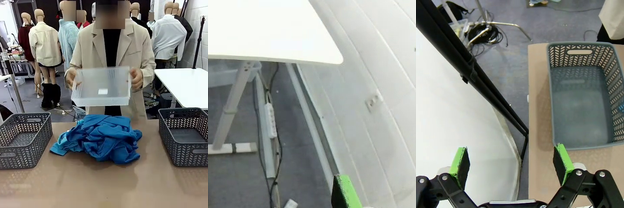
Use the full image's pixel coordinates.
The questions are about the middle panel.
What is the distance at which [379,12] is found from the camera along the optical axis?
128.9 centimetres

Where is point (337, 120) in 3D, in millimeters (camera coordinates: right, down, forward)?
(173, 110, 1643)

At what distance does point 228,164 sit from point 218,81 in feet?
1.907

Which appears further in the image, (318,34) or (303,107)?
(303,107)

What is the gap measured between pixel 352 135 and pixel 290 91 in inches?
25.55

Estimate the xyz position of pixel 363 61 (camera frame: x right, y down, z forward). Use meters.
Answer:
(0.306, -0.252, 1.421)

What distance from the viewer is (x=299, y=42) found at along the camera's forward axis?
791 millimetres

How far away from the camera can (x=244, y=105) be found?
5.423 ft

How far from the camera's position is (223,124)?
43.68 inches

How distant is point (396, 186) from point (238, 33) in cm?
108.2

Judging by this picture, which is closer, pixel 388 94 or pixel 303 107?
pixel 388 94

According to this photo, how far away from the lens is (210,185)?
1.242m

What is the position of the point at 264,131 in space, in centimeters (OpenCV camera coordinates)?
(-31.1, 17.9, 157.2)

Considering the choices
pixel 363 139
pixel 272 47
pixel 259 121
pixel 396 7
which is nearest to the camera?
pixel 272 47

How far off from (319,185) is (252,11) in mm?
1170

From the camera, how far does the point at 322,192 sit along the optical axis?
60.00 inches

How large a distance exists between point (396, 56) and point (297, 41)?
65.4cm

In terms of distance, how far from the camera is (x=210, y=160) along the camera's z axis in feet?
4.342

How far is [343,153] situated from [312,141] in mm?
255

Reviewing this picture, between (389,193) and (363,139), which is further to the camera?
(363,139)

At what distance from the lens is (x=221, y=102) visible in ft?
5.161

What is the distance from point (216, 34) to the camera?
65.3cm

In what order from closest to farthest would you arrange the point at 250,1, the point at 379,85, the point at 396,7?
the point at 250,1
the point at 396,7
the point at 379,85
